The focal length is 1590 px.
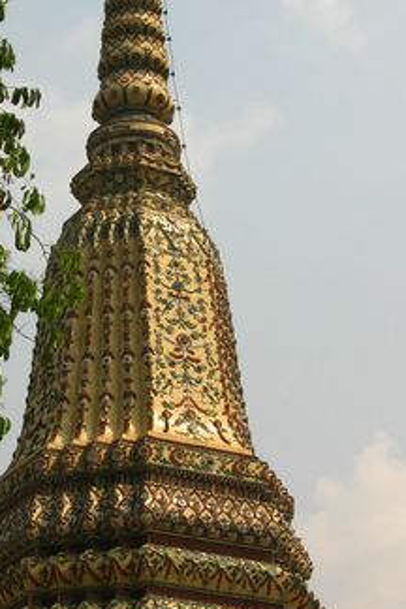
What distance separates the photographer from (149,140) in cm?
2343

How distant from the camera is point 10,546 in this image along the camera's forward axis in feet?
63.0

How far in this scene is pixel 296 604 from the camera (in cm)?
1937

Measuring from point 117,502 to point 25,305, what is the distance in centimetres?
943

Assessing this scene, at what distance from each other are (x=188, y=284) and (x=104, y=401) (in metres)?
2.21

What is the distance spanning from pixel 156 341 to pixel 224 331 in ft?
5.79

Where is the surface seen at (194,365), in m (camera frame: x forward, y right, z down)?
(20.64, -0.11, 0.78)

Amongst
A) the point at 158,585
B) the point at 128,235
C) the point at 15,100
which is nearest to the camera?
the point at 15,100

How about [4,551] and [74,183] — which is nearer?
[4,551]

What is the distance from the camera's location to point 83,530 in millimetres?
18754

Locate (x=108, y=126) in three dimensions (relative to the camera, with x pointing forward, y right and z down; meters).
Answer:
(23.67, -1.42, -2.65)

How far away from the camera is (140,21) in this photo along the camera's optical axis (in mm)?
24175

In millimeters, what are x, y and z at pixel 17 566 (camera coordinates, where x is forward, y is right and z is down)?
(18855, -2177, 3073)

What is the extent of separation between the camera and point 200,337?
20908 millimetres

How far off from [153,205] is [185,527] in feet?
18.0

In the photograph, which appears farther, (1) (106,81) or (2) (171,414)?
(1) (106,81)

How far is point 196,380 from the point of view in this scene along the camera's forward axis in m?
20.5

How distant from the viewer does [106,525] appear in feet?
61.2

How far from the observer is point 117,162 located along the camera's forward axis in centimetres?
2307

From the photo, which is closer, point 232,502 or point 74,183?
point 232,502

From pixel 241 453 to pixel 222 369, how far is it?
5.13 feet

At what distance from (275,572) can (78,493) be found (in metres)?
2.53

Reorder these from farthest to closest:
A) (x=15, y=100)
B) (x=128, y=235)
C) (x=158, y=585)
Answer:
(x=128, y=235), (x=158, y=585), (x=15, y=100)
